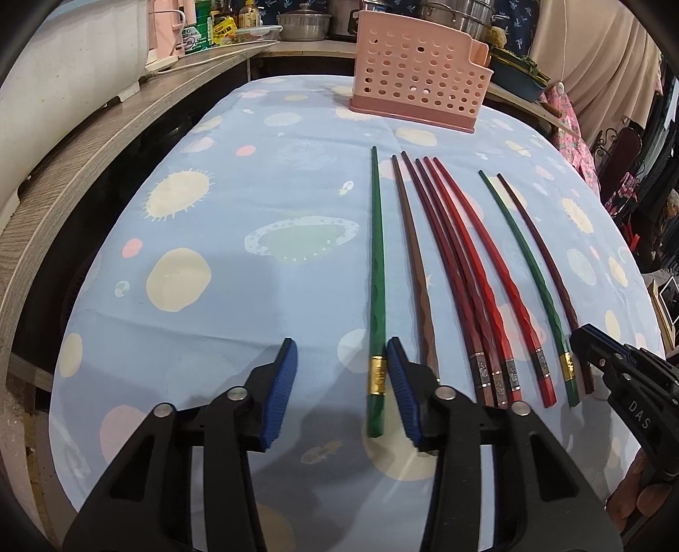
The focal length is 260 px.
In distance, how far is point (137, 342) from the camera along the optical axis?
0.116 meters

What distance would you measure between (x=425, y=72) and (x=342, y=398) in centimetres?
35.1

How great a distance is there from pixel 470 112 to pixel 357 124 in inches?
6.90

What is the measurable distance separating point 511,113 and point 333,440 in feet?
3.379

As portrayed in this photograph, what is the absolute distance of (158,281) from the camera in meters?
0.139

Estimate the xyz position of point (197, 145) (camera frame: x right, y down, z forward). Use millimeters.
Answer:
(-158, -143, 230)

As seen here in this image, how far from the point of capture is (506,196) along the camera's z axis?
22.0 cm

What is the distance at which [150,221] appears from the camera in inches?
6.54

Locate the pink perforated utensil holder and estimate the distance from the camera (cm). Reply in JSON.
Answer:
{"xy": [419, 80], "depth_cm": 25.1}

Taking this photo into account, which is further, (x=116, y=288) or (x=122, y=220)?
(x=122, y=220)

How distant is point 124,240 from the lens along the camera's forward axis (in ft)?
0.503

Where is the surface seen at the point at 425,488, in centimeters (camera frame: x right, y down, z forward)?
(4.1, 10.3, 8.9)

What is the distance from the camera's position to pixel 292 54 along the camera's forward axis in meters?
0.477

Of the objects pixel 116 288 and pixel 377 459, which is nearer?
pixel 377 459

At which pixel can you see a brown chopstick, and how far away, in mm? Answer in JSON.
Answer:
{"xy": [413, 263], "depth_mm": 161}

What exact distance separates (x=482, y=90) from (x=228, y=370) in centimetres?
41.4

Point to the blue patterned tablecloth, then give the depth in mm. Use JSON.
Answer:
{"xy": [254, 204], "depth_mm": 181}

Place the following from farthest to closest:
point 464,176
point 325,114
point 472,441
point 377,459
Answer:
point 325,114 → point 464,176 → point 377,459 → point 472,441

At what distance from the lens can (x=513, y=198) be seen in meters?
0.219

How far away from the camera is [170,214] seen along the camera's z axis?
0.171 metres

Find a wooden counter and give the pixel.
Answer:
(85, 169)
